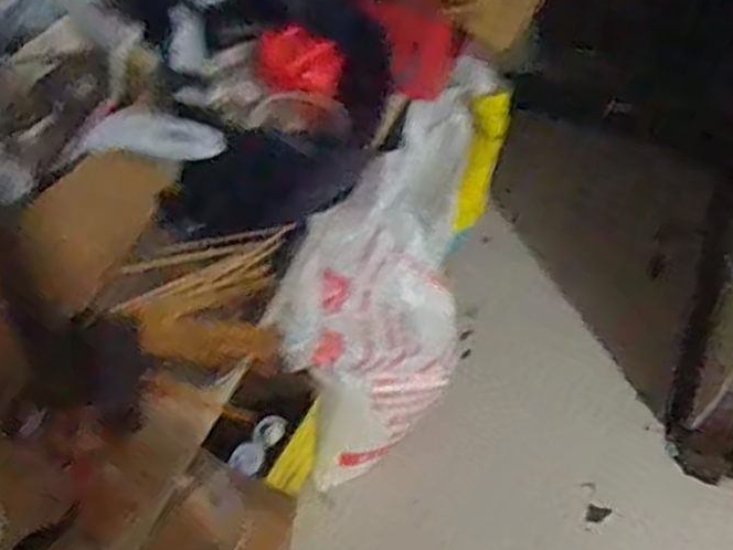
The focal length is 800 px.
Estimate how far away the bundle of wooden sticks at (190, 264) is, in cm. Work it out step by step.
Edges: (108, 310), (295, 225)
Physical span ≈ 29.3 cm
Span in the image = sqrt((295 - 108)^2 + (310 - 225)^2) = 205 px
Distance = focal length * physical span / span in the image = 800 * 29.3 / 205 = 114.3 cm
